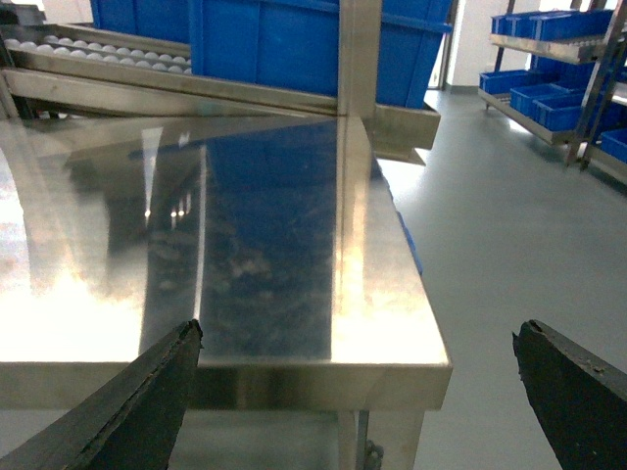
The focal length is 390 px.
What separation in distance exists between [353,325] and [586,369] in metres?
0.156

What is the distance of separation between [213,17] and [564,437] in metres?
0.787

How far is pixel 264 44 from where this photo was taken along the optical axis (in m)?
0.708

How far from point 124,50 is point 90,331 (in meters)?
1.040

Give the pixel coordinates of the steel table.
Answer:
(295,372)

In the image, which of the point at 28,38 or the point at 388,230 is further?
the point at 28,38

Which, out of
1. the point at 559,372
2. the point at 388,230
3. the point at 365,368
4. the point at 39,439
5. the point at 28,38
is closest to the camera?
the point at 39,439

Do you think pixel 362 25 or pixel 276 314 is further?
pixel 362 25

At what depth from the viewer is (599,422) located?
0.244 ft

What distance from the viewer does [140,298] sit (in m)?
0.252

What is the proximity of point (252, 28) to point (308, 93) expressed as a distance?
0.149 meters

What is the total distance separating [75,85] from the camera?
0.670 metres

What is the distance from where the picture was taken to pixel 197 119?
66.1 centimetres

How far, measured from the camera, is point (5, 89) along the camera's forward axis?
2.181 ft

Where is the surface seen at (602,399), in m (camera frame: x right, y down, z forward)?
(0.054, 0.030, 0.073)

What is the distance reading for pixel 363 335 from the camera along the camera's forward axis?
22.2 cm

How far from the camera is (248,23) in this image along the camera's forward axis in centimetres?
68.9

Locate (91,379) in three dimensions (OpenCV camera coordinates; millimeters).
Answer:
(-123, 74, 209)
